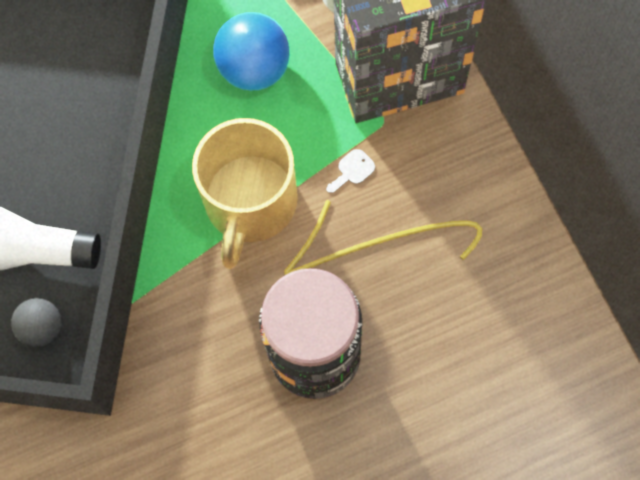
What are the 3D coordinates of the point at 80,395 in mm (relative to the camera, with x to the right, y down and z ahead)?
(-181, 118, 825)

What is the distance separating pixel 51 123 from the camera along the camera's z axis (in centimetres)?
97.5

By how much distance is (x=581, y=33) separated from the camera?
117.0 cm

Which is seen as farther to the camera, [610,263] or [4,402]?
[610,263]

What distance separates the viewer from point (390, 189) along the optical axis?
3.123ft

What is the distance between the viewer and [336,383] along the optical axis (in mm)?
851

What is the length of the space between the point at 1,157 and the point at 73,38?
0.130 metres

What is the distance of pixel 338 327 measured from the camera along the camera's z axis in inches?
30.50

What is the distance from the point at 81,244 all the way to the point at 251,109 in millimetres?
200

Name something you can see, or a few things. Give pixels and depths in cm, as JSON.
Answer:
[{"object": "key", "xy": [353, 169], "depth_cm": 95.5}]

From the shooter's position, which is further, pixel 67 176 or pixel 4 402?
pixel 67 176

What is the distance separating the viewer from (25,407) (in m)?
0.900

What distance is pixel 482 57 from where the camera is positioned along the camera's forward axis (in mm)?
1518

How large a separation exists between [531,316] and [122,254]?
34.2 centimetres

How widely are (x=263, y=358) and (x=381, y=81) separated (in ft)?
0.821

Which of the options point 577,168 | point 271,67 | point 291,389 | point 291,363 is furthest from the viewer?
point 577,168

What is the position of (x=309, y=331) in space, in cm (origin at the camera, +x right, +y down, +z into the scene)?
(-0.7, 6.5, 77.4)

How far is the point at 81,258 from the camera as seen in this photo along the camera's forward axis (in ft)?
2.927
